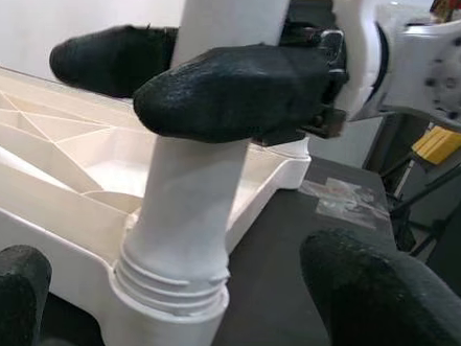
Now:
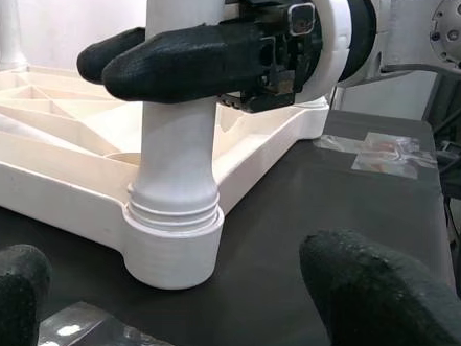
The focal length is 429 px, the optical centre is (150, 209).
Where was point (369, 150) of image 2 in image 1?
[329, 195]
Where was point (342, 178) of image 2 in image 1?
[308, 221]
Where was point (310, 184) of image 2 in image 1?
[280, 225]
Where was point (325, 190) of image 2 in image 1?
[294, 233]
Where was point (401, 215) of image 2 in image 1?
hidden
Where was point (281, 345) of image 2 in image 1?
out of view
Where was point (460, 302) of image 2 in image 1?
on the gripper
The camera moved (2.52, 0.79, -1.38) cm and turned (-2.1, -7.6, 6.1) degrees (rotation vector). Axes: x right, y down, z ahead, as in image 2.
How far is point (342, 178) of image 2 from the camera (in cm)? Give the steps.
In image 1: (308, 221)
Lens distortion: small
With the camera's turn undone = (308, 221) rotated by (2.1, 7.6, -6.1) degrees = (376, 184)
Parallax in x = 376 - 342 = 34 px
Pixels from centre = 376 - 150 = 226 px
Depth = (focal length × move right - pixels from centre × move ahead) / parallax = (429 × 2.52 - 226 × (-1.38)) / 34 = (1081.08 - (-311.88)) / 34 = 1392.96 / 34 = 41.0 cm
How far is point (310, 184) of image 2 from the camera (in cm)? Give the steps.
In image 1: (280, 225)
Lens distortion: small
With the camera's turn undone = (280, 225) rotated by (2.1, 7.6, -6.1) degrees = (345, 192)
Parallax in x = 345 - 310 = 35 px
Pixels from centre = 345 - 150 = 195 px
Depth = (focal length × move right - pixels from centre × move ahead) / parallax = (429 × 2.52 - 195 × (-1.38)) / 35 = (1081.08 - (-269.1)) / 35 = 1350.18 / 35 = 38.6 cm
